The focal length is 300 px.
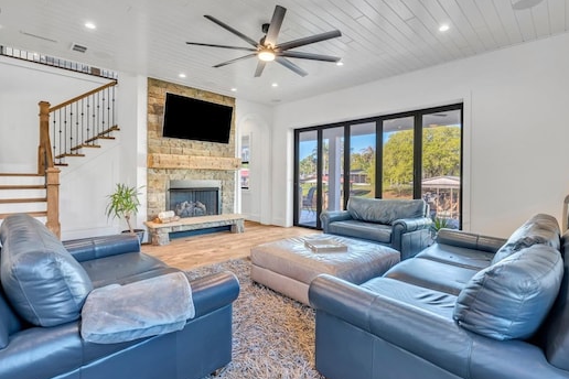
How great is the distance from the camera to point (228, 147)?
6.58 metres

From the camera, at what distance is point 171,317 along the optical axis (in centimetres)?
145

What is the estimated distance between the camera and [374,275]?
2787 millimetres

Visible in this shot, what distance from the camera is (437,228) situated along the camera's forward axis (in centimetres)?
471

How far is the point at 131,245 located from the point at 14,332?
5.20ft

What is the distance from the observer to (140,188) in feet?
17.4

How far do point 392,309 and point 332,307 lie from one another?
12.5 inches

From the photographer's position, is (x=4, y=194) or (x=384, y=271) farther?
(x=4, y=194)

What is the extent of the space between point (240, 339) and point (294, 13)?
3.09 meters

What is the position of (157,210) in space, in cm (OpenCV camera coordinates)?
(-233, 38, 555)

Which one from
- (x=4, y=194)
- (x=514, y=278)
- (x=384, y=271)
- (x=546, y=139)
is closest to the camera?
(x=514, y=278)

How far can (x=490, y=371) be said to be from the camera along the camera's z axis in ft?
3.70

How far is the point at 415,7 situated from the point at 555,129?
2366 mm

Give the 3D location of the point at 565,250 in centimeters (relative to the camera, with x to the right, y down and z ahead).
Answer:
(165, 36, 181)

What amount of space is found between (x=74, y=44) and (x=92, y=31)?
574mm

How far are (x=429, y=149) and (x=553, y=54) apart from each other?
1.86 metres

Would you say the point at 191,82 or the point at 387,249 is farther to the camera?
the point at 191,82

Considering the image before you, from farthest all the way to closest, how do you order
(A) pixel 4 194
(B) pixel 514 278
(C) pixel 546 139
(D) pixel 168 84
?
(D) pixel 168 84 > (A) pixel 4 194 > (C) pixel 546 139 > (B) pixel 514 278

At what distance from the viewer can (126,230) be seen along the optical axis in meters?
5.27

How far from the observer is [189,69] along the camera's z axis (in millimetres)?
4870

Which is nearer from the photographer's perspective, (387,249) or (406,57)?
(387,249)

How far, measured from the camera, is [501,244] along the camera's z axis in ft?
9.48

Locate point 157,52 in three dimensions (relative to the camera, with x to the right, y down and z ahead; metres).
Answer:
(-1.78, -1.92, 4.17)
